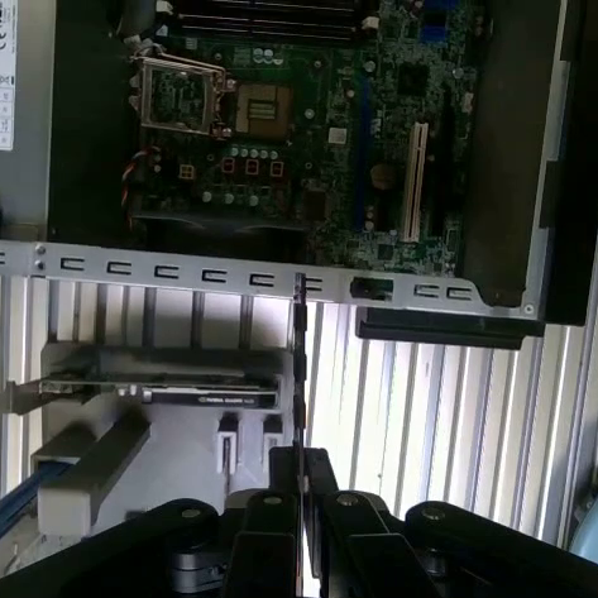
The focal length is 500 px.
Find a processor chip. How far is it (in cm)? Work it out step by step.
Position in the image: (264, 104)
Edge pixels: (236, 109), (290, 114)
Apparent size = sqrt((290 - 236)^2 + (114 - 109)^2) = 54 px
True size ≈ 4.1 cm
Depth = focal length * true size / apparent size = 500 * 4.1 / 54 = 38.0 cm
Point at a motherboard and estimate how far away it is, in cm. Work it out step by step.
Position in the image: (320, 133)
Edge pixels: (134, 109), (469, 139)
Apparent size = sqrt((469 - 134)^2 + (139 - 109)^2) = 336 px
True size ≈ 24.8 cm
Depth = focal length * true size / apparent size = 500 * 24.8 / 336 = 36.9 cm
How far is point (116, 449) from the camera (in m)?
0.353
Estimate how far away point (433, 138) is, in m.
0.371
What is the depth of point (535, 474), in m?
0.413
